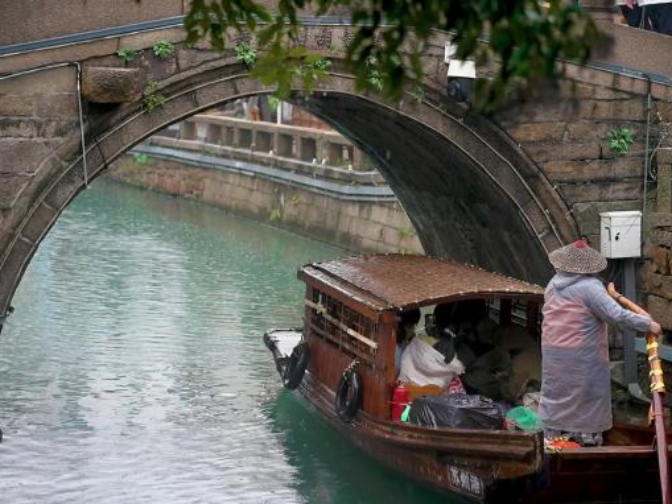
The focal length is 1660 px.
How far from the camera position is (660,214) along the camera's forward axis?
11477 mm

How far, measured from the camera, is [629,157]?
14.3 m

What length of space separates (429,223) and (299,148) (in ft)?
25.2

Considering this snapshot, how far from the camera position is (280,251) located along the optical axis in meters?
22.6

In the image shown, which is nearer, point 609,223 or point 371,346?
point 371,346

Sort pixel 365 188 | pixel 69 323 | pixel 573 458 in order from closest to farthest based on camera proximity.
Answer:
pixel 573 458
pixel 69 323
pixel 365 188

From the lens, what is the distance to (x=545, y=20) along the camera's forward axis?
4.75 meters

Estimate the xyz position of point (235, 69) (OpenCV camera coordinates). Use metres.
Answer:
(-0.75, -1.36, 12.36)

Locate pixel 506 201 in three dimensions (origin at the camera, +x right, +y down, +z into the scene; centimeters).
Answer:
(144, -43, 1403)

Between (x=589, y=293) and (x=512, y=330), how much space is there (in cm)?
219

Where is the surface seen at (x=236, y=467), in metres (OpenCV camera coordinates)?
(-0.70, 1.53, 11.80)

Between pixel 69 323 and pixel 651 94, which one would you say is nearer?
pixel 651 94

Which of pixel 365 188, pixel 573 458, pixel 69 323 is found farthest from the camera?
pixel 365 188

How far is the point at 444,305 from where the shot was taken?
11968mm

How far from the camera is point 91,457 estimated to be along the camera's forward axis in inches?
470

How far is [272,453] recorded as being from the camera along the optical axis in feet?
40.7

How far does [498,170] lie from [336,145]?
976 cm

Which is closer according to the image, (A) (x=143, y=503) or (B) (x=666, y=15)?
(A) (x=143, y=503)

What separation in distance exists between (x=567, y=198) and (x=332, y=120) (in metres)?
2.67

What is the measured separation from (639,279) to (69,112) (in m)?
5.35

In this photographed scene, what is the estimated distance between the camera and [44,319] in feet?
56.0

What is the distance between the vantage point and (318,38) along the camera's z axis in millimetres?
12593

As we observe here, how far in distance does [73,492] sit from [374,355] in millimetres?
2221
